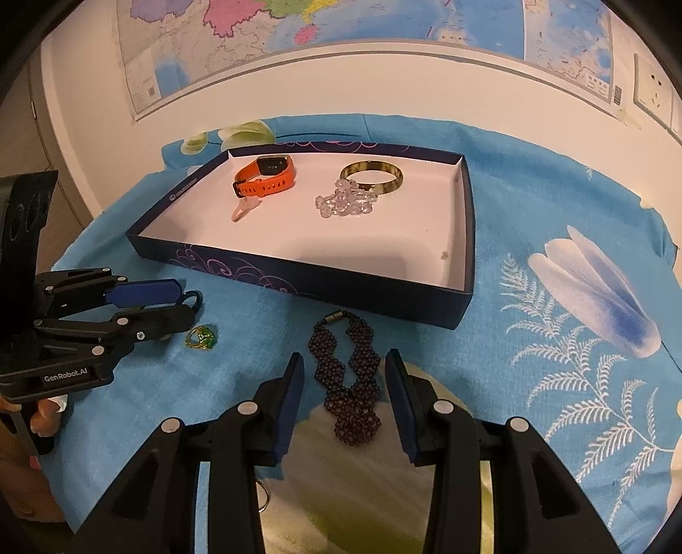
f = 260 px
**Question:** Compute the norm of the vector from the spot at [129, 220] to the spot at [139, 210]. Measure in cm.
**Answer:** About 2.6 cm.

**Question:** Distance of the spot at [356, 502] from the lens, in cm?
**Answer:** About 8.6 cm.

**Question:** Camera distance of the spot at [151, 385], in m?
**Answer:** About 0.126 m.

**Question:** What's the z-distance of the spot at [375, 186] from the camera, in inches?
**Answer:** About 8.5 in.

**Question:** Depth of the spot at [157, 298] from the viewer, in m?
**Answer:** About 0.155 m.

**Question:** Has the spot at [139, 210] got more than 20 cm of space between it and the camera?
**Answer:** Yes.

